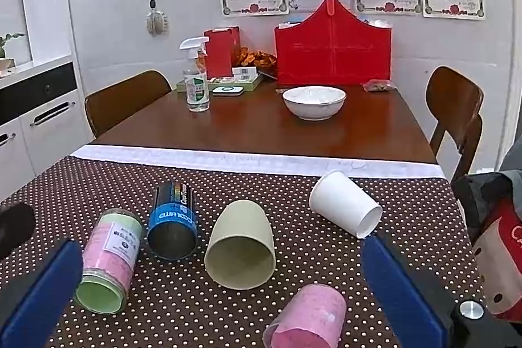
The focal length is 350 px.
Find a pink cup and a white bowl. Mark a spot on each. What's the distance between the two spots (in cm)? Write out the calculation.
Pink cup: at (303, 336), depth ≈ 26.1 cm
White bowl: at (310, 105), depth ≈ 83.1 cm
Difference across the image ≈ 28.9 cm
Depth difference = 83.1 − 26.1 = 57.0 cm
Total distance = √(difference across the image² + depth difference²) = √(28.9² + 57.0²) = 63.9 cm
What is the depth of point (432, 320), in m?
0.07
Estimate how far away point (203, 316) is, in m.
0.35
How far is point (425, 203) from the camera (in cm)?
48.3
